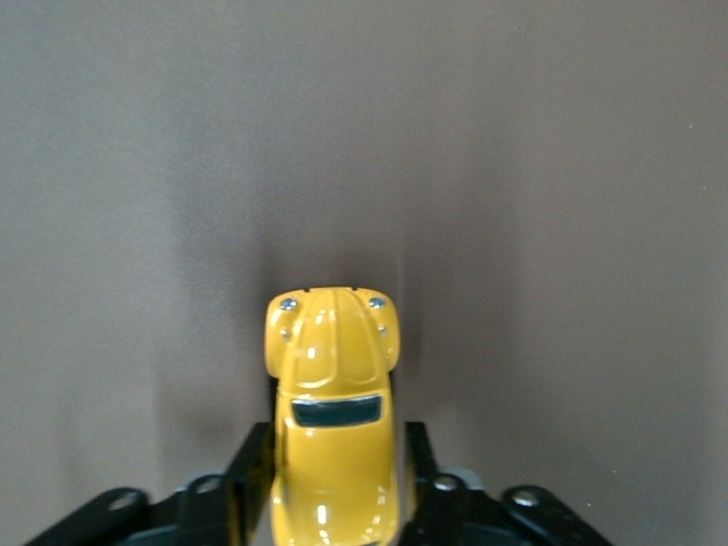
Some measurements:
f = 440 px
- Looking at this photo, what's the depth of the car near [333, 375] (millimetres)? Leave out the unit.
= 138
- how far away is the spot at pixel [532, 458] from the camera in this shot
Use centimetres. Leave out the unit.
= 18.1
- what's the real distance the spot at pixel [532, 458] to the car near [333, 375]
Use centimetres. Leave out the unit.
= 10.0
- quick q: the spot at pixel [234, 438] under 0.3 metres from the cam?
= Yes
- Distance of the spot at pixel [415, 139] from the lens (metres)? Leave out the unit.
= 0.166
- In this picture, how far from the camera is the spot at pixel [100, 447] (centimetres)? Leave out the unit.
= 15.5
